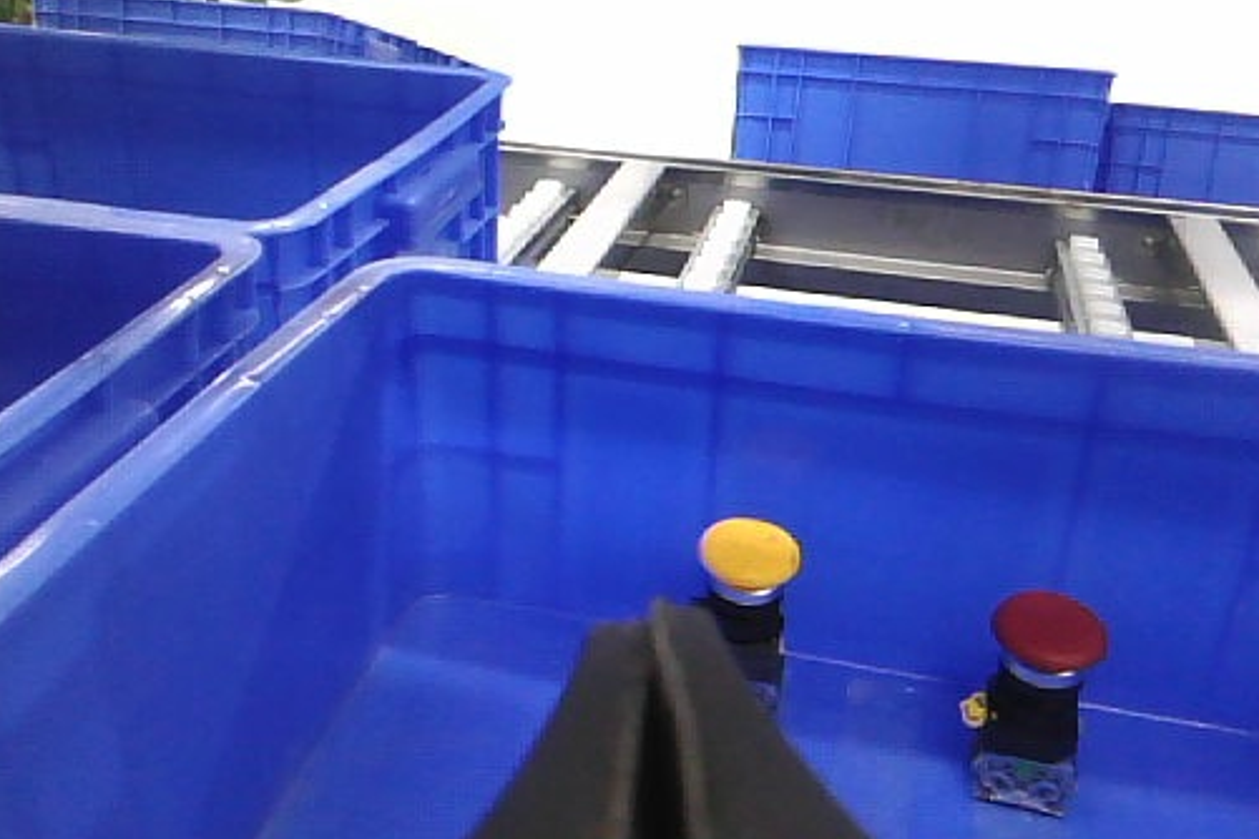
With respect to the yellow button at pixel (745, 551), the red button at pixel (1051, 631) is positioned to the right in the frame.
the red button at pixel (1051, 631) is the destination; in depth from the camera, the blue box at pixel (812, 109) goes closer
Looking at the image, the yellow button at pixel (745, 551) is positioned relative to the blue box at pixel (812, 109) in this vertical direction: down.
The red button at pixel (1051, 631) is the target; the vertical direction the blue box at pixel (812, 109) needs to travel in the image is down.
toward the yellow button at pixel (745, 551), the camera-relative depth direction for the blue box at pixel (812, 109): closer
